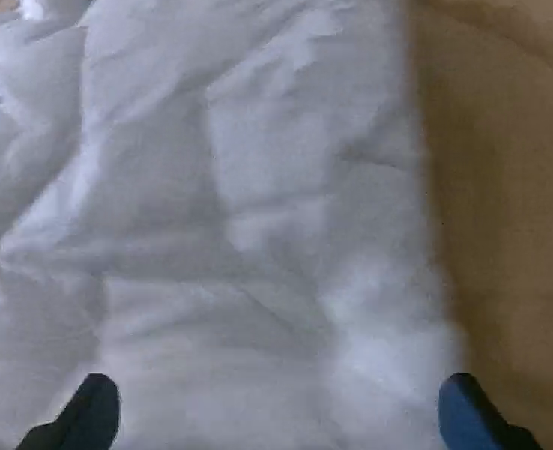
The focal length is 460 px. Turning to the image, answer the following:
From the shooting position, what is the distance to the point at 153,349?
161 mm

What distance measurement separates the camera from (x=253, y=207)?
0.599ft

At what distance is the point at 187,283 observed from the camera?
6.82 inches

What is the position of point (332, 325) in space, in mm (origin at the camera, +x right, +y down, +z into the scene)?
(19, 34, 155)

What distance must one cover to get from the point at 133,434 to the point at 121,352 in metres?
0.034

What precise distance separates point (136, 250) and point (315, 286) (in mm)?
78

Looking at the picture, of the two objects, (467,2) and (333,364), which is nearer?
(333,364)

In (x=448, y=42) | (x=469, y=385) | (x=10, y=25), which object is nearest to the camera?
(x=469, y=385)

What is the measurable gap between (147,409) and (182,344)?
0.088 ft

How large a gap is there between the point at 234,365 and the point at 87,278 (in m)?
0.080

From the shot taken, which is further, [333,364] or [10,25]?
[10,25]

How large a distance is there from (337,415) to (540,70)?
0.727 feet

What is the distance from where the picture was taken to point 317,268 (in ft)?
0.529

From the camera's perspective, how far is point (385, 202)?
16.4 centimetres

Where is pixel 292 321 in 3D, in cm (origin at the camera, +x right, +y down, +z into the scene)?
(0.6, 3.3, 15.9)

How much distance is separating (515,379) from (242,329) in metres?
0.102

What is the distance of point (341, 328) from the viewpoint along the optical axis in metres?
0.154

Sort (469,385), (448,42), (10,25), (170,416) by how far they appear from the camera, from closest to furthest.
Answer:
(469,385) < (170,416) < (448,42) < (10,25)

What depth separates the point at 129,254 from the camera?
0.616 feet

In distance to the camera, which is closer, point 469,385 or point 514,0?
point 469,385

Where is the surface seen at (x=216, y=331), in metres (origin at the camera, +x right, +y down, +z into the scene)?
(-0.021, 0.037, 0.159)

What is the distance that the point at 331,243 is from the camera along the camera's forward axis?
0.535ft

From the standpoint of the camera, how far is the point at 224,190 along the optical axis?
0.192m
